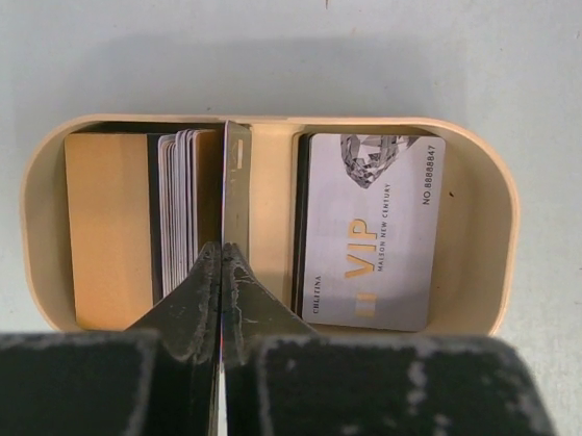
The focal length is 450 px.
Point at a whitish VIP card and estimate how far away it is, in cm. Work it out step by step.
Pixel: (373, 173)
Edge pixels: (305, 228), (434, 234)
Size in pixels = sqrt((434 - 305)^2 + (234 - 228)^2) = 129 px
Physical size: about 5.4 cm
Depth = focal length * physical size / size in pixels = 450 * 5.4 / 129 = 18.8 cm
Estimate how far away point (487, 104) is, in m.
0.188
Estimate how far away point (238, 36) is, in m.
0.198
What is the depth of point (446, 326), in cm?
18.6
